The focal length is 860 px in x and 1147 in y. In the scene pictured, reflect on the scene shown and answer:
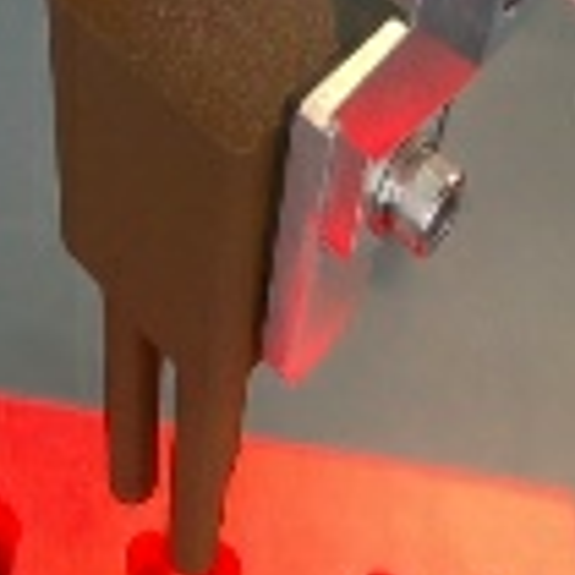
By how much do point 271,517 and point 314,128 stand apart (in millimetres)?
172

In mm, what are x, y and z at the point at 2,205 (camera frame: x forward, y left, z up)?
(387, 132, 29)

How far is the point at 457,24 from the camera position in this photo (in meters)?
0.11

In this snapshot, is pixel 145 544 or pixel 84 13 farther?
pixel 145 544

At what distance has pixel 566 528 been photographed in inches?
11.01

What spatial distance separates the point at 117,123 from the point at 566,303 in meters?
0.32

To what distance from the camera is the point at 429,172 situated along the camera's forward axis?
110 millimetres

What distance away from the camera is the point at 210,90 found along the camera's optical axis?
113 mm

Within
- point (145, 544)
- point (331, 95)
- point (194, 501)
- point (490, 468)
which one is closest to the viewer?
point (331, 95)

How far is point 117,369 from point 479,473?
0.22 metres

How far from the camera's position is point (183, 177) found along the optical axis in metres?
0.12

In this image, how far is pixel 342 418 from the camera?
35.1 cm

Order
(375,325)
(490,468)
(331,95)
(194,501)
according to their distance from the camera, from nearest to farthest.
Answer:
1. (331,95)
2. (194,501)
3. (490,468)
4. (375,325)

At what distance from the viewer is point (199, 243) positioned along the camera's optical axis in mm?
117

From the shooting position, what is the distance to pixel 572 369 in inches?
15.08

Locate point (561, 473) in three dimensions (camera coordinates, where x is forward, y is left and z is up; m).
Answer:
(0.353, -0.106, -0.056)

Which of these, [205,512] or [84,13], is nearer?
[84,13]

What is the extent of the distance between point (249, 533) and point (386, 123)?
0.17 meters

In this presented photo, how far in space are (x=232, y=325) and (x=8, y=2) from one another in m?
0.39

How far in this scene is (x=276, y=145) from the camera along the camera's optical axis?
4.38 inches

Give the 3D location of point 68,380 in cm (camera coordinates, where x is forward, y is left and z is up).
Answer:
(34.1, 8.9, -2.8)

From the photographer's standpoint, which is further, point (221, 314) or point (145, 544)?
point (145, 544)

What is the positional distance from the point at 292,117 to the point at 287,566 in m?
0.17
